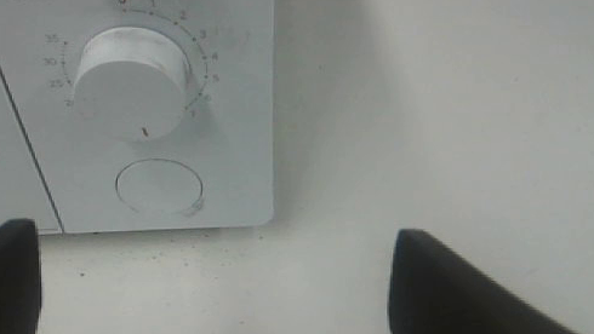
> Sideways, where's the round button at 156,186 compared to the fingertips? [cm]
2.3cm left
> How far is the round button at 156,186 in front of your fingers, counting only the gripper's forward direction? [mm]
about 117mm
